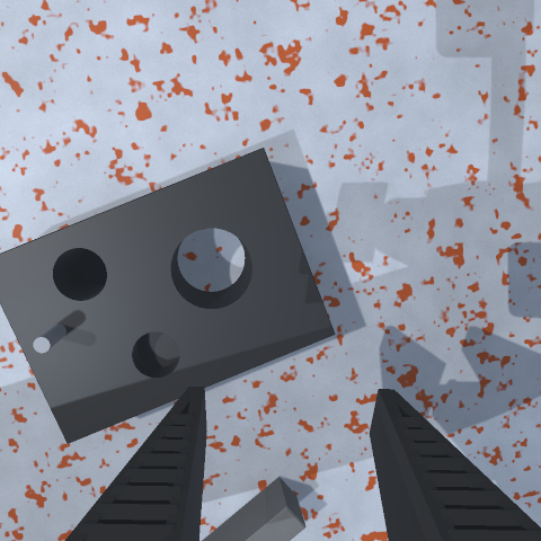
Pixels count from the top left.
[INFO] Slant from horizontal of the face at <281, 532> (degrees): 0
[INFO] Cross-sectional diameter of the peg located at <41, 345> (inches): 0.3
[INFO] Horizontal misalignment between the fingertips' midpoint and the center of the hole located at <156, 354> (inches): 2.0
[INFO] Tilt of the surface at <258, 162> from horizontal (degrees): 0
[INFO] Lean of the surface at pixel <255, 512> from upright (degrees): 0
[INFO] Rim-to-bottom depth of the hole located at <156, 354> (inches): 0.6
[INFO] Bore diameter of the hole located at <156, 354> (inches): 0.9
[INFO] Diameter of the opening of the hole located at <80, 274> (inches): 1.0
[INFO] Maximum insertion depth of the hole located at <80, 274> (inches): 1.9
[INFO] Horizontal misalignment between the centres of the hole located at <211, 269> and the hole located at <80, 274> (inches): 2.4
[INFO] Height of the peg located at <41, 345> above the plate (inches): 1.0
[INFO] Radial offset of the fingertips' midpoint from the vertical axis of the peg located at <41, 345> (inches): 3.6
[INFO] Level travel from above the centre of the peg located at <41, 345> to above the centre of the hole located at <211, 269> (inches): 3.1
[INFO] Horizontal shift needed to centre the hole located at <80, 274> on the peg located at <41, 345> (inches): 1.1
